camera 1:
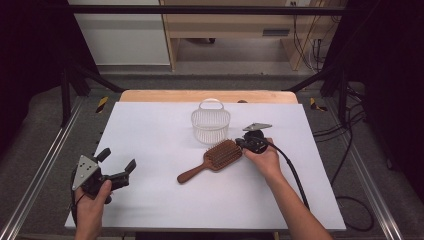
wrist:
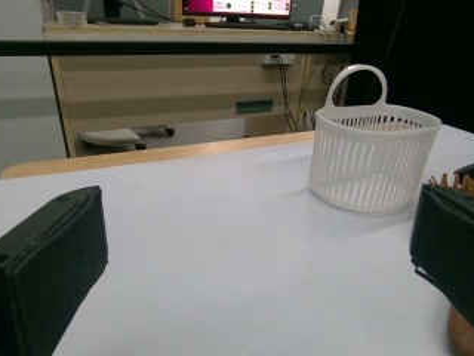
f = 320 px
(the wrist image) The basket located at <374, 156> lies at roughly 31.1 cm from the camera.
